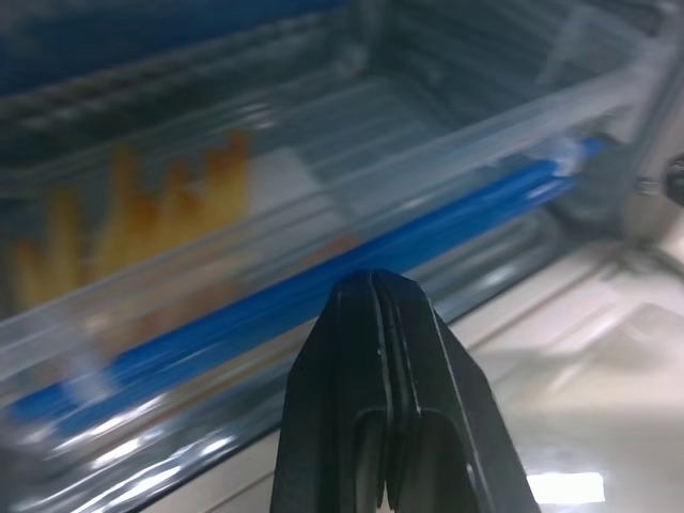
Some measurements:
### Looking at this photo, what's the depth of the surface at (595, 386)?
6.5 in.

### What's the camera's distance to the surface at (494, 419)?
2.4 in.

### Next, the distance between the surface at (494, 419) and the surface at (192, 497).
4.6 in.

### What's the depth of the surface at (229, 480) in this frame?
5.4 in.

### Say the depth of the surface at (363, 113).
11.3 in.

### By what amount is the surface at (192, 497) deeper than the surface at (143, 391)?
1.5 in.

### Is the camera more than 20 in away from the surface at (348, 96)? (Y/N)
N.

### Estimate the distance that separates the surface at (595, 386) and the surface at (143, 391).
6.4 in.

